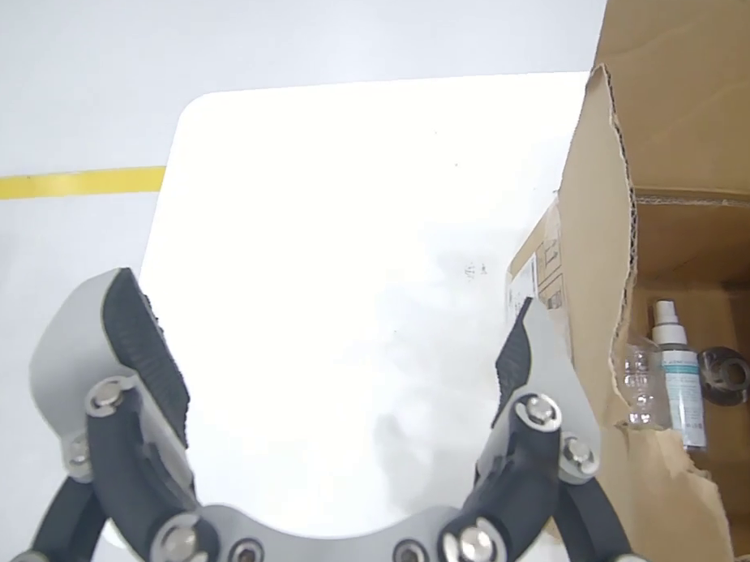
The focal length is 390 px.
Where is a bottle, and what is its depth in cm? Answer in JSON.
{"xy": [679, 357], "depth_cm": 33.9}
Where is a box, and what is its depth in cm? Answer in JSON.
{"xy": [712, 187], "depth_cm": 25.5}
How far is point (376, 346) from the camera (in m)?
0.419
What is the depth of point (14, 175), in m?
1.412
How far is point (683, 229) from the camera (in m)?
0.293
